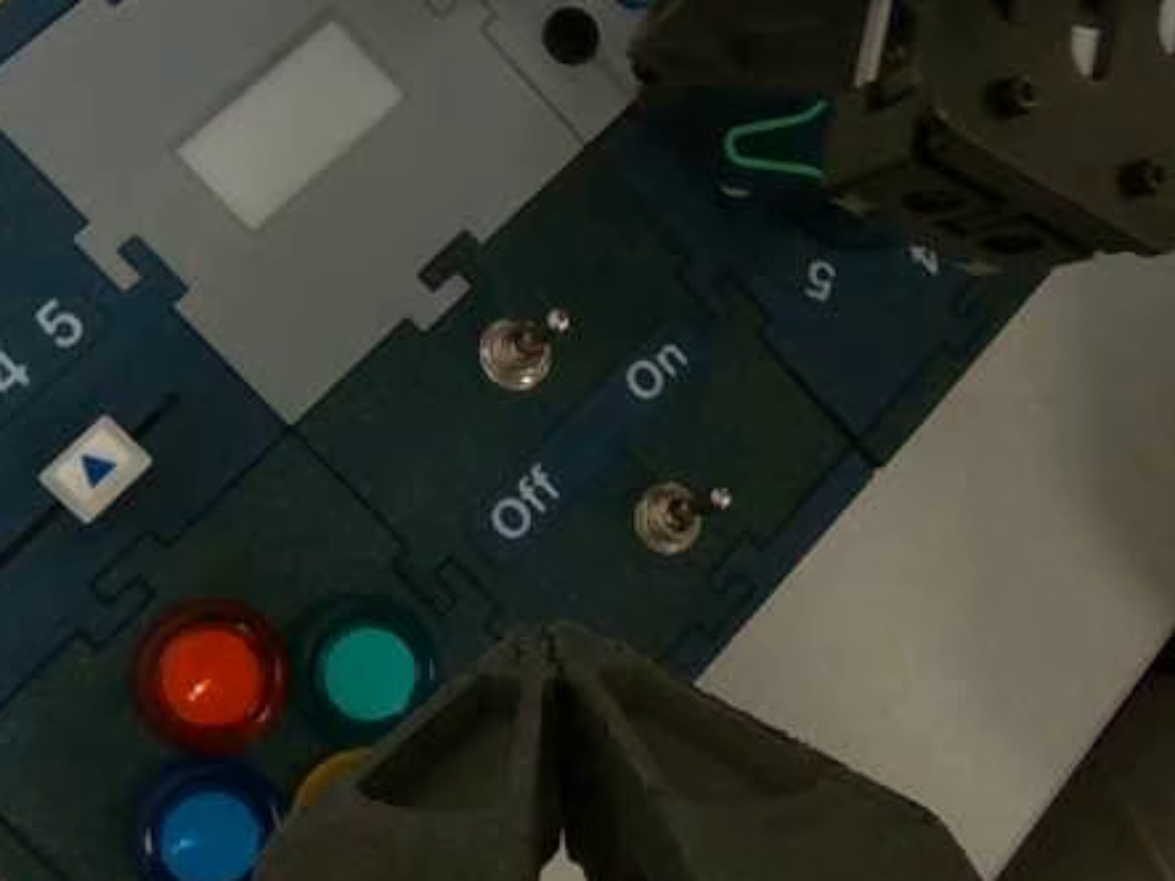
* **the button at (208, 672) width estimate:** 3.2 cm
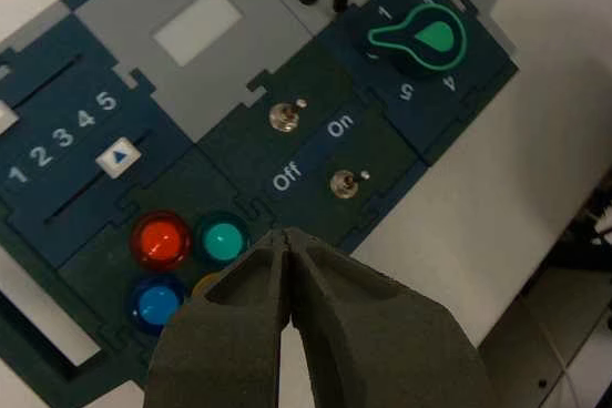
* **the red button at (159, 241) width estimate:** 2.9 cm
